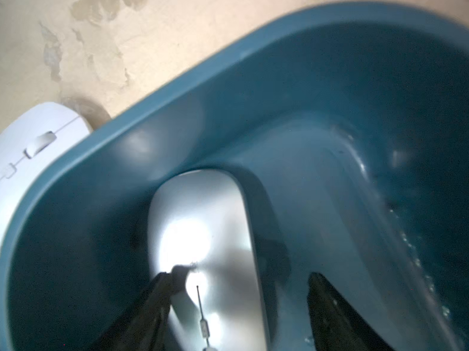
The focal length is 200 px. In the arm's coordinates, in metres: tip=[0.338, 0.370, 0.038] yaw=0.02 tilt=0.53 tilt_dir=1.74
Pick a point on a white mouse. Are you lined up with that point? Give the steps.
White mouse: at (50, 128)
Going straight down, the gripper lands at: (242, 286)
Offset right in the picture ≈ -0.112 m
Offset up in the picture ≈ 0.074 m
Picture right, in the arm's axes = (cos(yaw), sin(yaw)) = (cos(0.02), sin(0.02)) = (1.000, 0.020)
Picture up, in the arm's axes = (-sin(yaw), cos(yaw)) = (-0.020, 1.000)
Move = offset right · picture right + offset up · picture up = -0.112 · (1.000, 0.020) + 0.074 · (-0.020, 1.000) = (-0.113, 0.072) m
New position = tip + move = (0.338, 0.370) + (-0.113, 0.072) = (0.225, 0.442) m
Length of the move = √((-0.113)² + 0.072²) = 0.134 m
Lined up (within 0.02 m)? 0.134 ≥ 0.02, so no
